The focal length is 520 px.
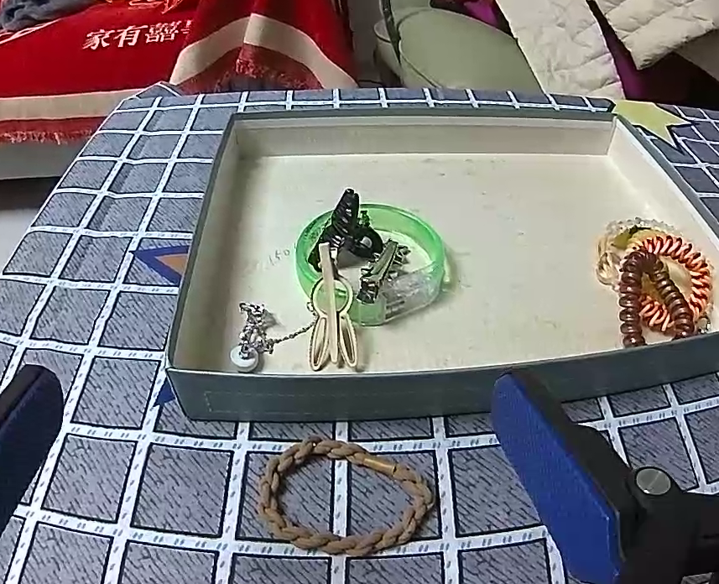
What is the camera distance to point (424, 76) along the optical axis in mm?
674

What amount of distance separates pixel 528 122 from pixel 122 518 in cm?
33.9

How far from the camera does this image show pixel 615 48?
58.8 cm

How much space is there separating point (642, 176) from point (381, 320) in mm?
227

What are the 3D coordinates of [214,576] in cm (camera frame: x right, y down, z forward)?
(-4.6, 10.1, 15.7)

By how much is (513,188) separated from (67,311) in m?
0.277

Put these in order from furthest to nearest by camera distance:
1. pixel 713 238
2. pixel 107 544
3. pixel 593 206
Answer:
pixel 593 206
pixel 713 238
pixel 107 544

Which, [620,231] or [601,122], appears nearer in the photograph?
[620,231]

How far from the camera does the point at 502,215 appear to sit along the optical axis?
0.997ft

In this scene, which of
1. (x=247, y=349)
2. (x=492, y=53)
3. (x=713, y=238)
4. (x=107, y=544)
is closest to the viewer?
(x=107, y=544)

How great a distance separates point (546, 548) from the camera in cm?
16.8

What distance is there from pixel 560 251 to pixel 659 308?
2.74 inches

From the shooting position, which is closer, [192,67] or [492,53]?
[492,53]

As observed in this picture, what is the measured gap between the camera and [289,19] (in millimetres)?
790

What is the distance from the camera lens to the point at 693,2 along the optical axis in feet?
1.658

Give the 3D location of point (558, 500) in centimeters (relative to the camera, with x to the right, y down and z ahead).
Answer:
(3.6, 3.7, 8.1)

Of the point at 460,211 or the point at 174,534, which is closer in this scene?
the point at 174,534

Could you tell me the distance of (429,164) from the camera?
34.0 centimetres

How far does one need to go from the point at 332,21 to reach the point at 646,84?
20.73 inches

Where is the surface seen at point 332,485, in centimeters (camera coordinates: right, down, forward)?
(-0.8, 7.3, 18.6)

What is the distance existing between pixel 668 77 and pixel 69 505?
0.812 metres

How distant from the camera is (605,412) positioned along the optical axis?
209 millimetres

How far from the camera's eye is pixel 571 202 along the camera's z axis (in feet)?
1.038
